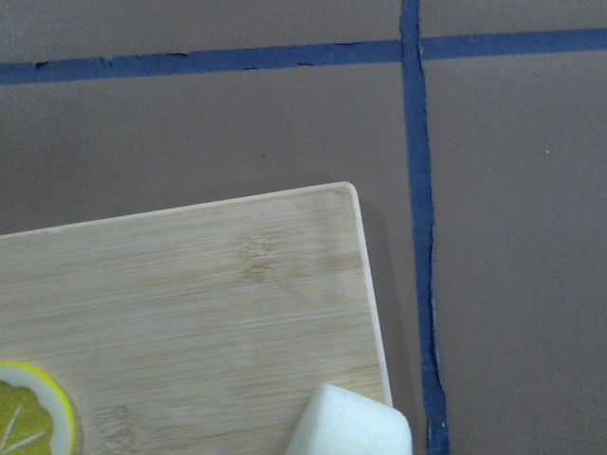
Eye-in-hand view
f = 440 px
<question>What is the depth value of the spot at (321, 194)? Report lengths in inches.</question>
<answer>6.8 in</answer>
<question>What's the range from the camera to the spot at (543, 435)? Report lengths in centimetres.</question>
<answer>18.0 cm</answer>
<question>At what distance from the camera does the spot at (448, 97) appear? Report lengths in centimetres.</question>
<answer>19.0 cm</answer>
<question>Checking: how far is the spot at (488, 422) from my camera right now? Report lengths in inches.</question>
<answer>7.1 in</answer>
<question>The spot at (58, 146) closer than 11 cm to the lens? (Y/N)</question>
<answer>N</answer>
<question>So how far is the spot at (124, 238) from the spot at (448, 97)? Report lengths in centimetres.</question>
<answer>14.7 cm</answer>
